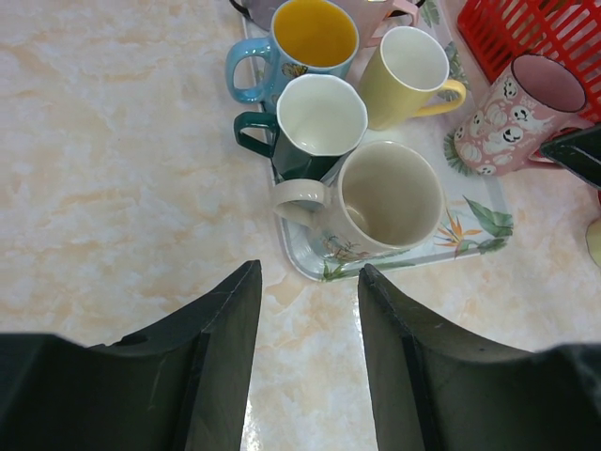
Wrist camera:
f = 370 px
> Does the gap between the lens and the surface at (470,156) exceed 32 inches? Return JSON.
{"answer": false}
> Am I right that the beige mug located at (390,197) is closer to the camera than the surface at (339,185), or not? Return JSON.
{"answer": false}
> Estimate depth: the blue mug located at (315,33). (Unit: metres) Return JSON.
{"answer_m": 0.38}
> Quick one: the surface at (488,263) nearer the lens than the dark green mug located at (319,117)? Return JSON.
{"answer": false}
